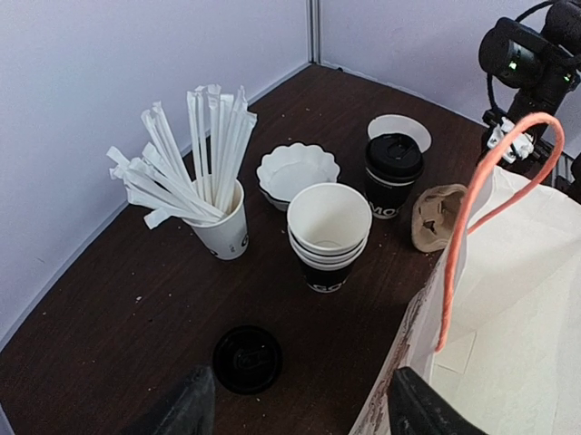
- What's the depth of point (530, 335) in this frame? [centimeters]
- Around 20.8 centimeters.
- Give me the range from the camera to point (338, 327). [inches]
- It's roughly 15.2 inches from the lens.
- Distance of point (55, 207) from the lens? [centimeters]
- 41.8 centimeters, roughly.
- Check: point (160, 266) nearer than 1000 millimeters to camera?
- yes
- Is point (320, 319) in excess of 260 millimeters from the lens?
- yes
